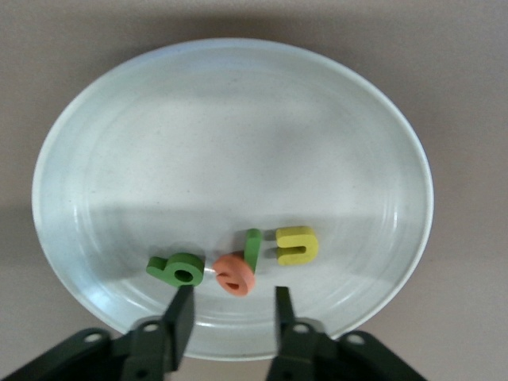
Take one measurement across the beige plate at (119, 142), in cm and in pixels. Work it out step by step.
Real size ~ 18.9 cm
Edges: (32, 200), (432, 200)
Size in pixels = 432 - 32 = 400 px
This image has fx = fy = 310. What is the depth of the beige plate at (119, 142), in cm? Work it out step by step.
Depth = focal length * real size / size in pixels = 310 * 18.9 / 400 = 14.6 cm
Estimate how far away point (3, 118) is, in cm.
14.9
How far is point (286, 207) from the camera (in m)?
0.175
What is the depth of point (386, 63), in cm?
14.1
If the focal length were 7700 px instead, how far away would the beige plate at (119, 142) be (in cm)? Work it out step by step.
Depth = focal length * real size / size in pixels = 7700 * 18.9 / 400 = 363.8 cm
